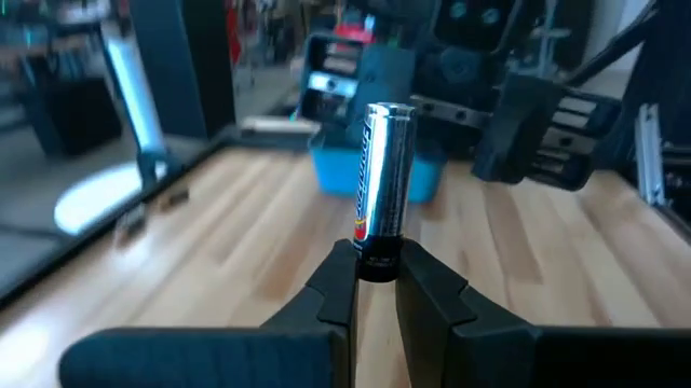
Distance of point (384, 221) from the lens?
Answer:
It's 9.8 centimetres away.
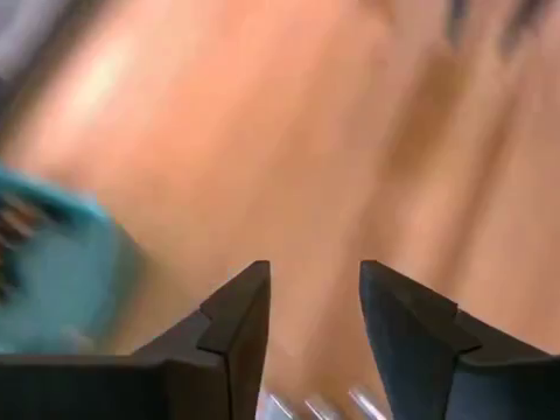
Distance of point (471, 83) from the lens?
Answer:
It's 31.2 centimetres away.
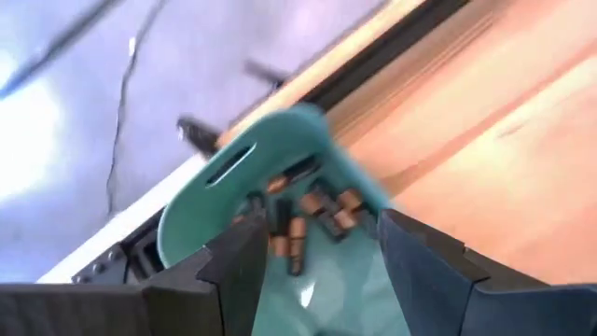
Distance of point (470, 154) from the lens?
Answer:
It's 24.7 centimetres away.
